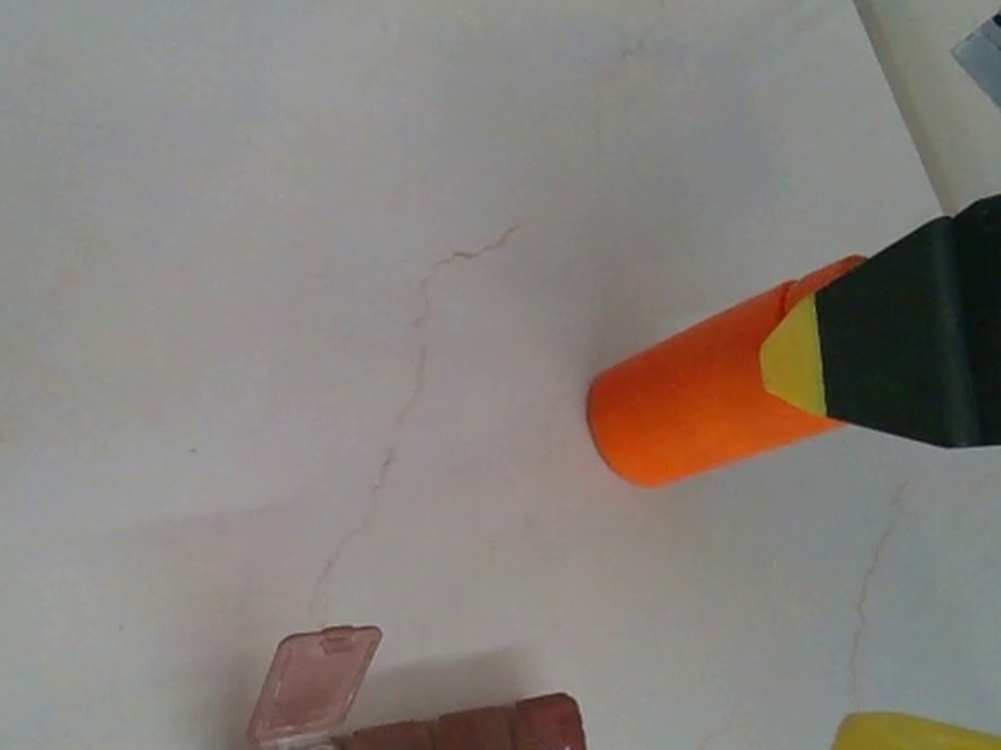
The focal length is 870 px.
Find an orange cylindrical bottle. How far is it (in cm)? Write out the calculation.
Location: (686, 406)
Edge pixels: (715, 317), (769, 449)
Apparent size = √((769 - 715)² + (449 - 317)²) = 143 px
Actual size ≈ 5.0 cm
Depth = focal length × actual size / apparent size = 870 × 5.0 / 143 = 30.4 cm
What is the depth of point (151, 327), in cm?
26.2
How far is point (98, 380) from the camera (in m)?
0.249
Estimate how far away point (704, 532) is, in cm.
36.4
